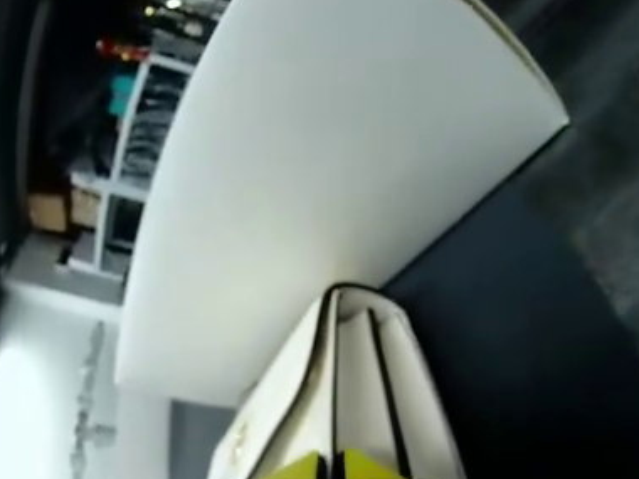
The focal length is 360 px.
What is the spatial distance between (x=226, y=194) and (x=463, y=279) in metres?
0.121

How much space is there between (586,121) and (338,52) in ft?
0.373

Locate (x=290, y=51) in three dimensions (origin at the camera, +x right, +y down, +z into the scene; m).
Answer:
(-0.011, -0.072, 0.122)

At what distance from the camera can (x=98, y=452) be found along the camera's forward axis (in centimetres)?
228.7

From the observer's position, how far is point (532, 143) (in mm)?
150

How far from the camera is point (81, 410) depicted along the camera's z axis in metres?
1.884

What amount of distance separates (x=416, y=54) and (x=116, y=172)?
9.927 feet

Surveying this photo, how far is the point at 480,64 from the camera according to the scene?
5.00 inches

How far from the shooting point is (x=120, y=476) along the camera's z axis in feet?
2.012

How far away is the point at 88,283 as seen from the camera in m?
3.298

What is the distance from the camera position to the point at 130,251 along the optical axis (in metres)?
3.792

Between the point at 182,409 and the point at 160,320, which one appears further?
the point at 182,409

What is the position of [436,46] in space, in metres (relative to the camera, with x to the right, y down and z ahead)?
(0.044, -0.079, 0.122)

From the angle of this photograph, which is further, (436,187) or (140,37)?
(140,37)

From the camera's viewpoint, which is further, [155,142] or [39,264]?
[39,264]

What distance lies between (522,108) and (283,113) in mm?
107

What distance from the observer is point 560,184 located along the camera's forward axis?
0.430 ft
